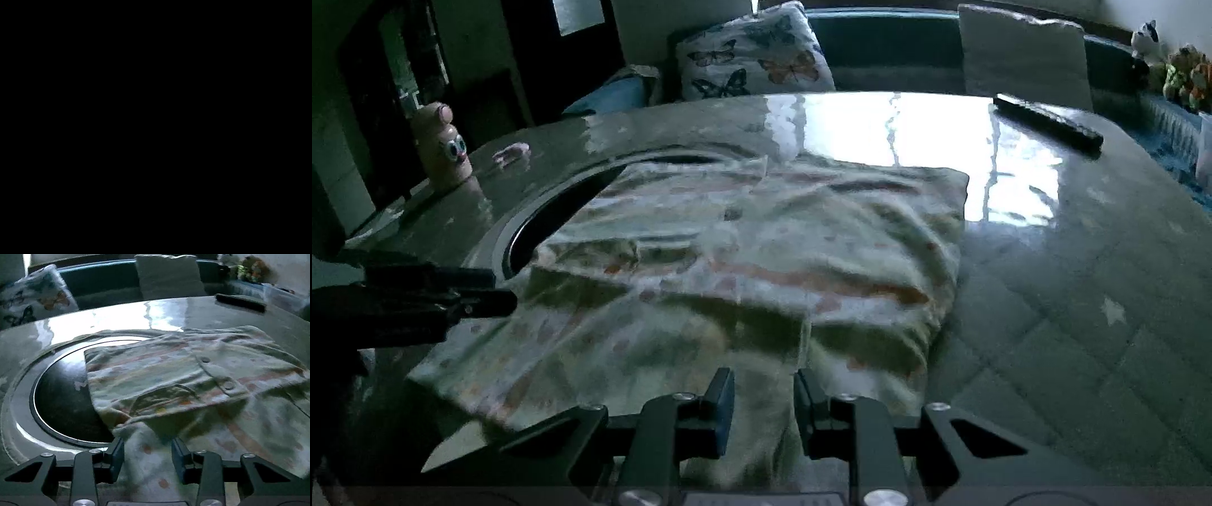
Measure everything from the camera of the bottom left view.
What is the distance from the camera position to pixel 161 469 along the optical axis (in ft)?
0.514

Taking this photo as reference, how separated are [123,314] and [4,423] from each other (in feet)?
1.252

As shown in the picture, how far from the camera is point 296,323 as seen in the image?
51.6 cm

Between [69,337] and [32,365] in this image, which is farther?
[69,337]

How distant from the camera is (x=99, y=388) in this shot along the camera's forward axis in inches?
10.32

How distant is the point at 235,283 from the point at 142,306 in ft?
5.599

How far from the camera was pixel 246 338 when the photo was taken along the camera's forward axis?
0.382 meters

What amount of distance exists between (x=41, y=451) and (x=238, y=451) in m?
0.184

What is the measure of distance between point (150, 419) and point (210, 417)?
0.055m

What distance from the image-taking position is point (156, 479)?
148 millimetres

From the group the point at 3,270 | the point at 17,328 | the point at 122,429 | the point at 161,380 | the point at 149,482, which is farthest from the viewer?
the point at 3,270

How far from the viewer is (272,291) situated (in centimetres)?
140.2

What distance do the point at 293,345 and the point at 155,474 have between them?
398 millimetres

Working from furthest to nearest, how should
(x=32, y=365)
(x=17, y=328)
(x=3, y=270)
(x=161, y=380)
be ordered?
(x=3, y=270)
(x=17, y=328)
(x=32, y=365)
(x=161, y=380)

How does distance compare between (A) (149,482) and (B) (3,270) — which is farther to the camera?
(B) (3,270)

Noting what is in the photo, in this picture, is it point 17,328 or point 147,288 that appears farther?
point 147,288

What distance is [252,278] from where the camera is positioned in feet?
5.828

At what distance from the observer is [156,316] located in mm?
494

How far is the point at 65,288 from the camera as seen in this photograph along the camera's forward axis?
1485mm

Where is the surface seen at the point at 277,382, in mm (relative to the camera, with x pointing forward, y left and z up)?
(267, -168, -1)

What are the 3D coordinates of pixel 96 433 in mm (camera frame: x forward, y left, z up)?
(210, 59, -53)

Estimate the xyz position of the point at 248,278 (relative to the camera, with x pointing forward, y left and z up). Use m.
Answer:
(1.817, -0.907, 0.985)

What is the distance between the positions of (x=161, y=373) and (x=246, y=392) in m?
0.115
